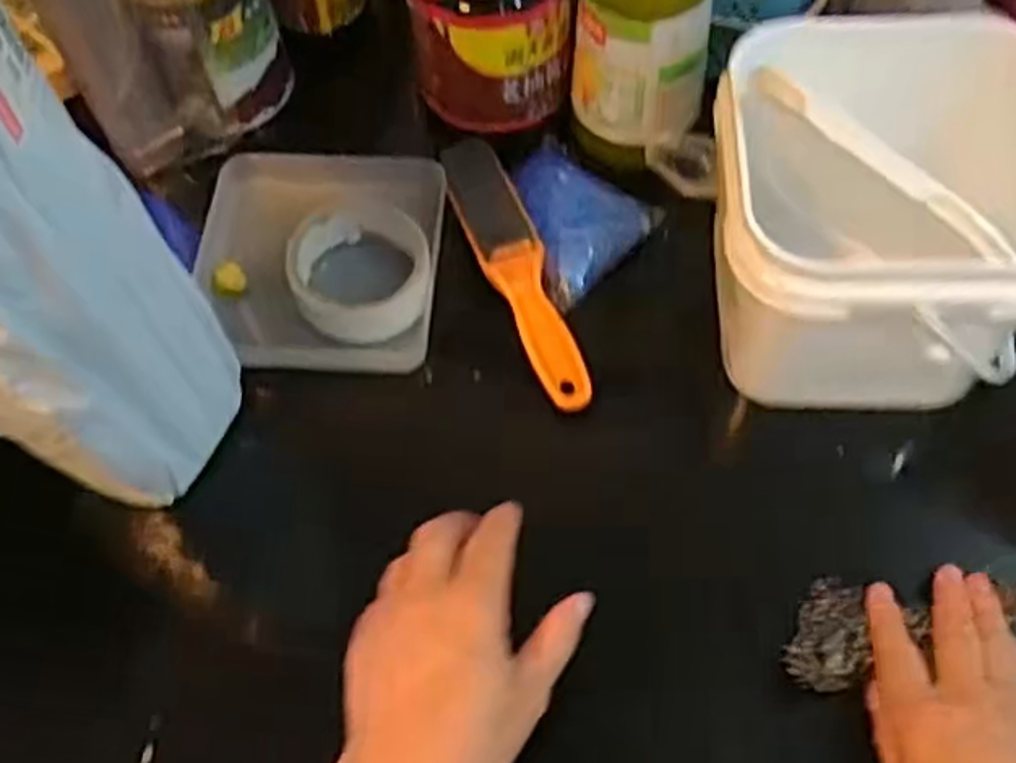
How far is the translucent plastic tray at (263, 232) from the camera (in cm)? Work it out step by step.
Opposite edges: (196, 261), (438, 261)
Real size ≈ 16.1 cm
Size in the image = 438 - 196 = 242 px
Focal length ≈ 990 px
Depth = focal length × real size / size in the image = 990 × 16.1 / 242 = 65.9 cm
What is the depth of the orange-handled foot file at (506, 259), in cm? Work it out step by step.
Opposite edges: (454, 142), (587, 406)
Real size ≈ 19.0 cm
Size in the image = √((587 - 454)² + (406 - 142)²) = 296 px
Depth = focal length × real size / size in the image = 990 × 19.0 / 296 = 63.5 cm
